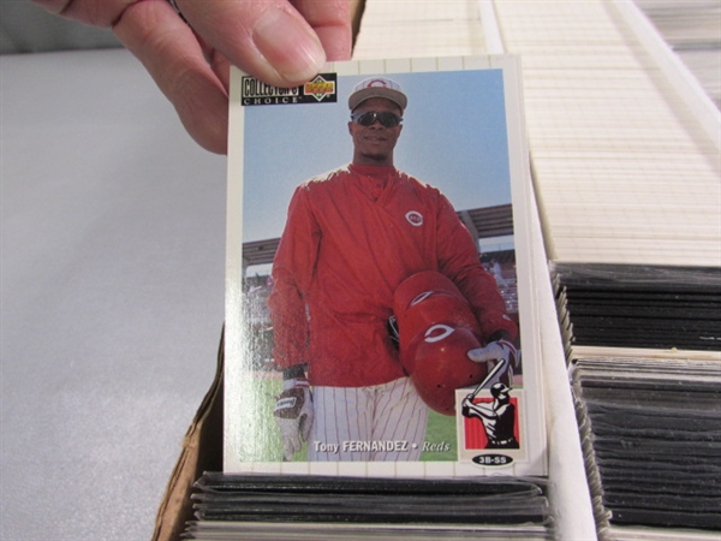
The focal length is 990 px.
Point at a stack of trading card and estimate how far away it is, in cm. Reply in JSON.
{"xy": [369, 506], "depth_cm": 19.9}
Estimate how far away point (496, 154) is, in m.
0.217
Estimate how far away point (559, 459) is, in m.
0.204
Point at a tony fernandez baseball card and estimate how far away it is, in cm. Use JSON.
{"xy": [382, 275], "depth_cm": 21.4}
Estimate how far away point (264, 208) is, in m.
0.218
